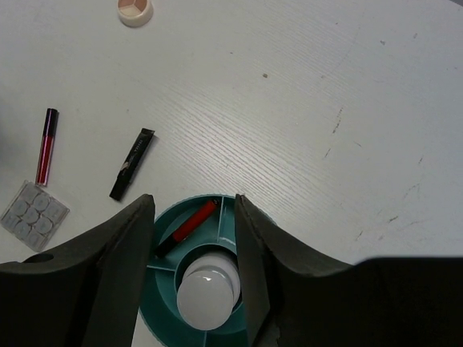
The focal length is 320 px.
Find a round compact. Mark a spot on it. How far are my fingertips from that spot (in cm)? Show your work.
Where the fingertips would meet: pixel (193, 202), depth ~ 14.9 cm
Round compact: pixel (134, 2), depth ~ 43.1 cm
Forward = object depth - fingertip depth = 43.1 - 14.9 = 28.2 cm
Right of the fingertips ~ -9.3 cm
Down from the fingertips ~ -24.4 cm
Distance = sqrt(forward**2 + right**2 + down**2) = sqrt(28.2**2 + (-9.3)**2 + (-24.4)**2) = 38.4 cm
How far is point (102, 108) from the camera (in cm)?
42.3
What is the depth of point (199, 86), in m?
0.416
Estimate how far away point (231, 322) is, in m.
0.332
